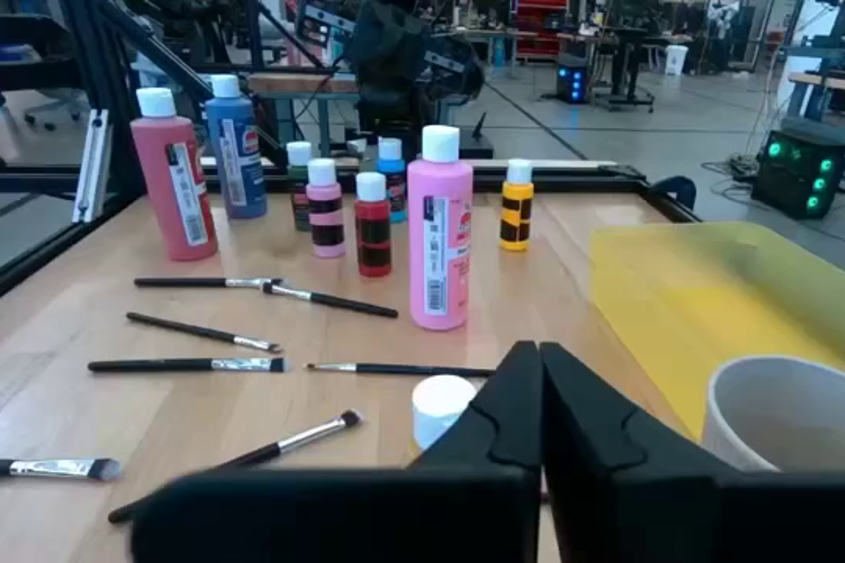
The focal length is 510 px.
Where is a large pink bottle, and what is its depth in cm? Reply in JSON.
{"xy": [438, 172], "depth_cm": 36.7}
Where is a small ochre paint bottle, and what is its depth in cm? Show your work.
Position in the image: (518, 188)
Edges: (514, 249), (519, 160)
Span in the image = √((519 - 514)² + (249 - 160)²) = 89 px
Real span ≈ 9.8 cm
Distance from the camera = focal length × real span / span in the image = 510 × 9.8 / 89 = 56.2 cm
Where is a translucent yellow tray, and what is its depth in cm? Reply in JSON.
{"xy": [712, 294], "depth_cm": 50.8}
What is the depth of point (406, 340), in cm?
41.2
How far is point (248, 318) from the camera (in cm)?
42.8
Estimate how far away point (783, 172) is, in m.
3.33
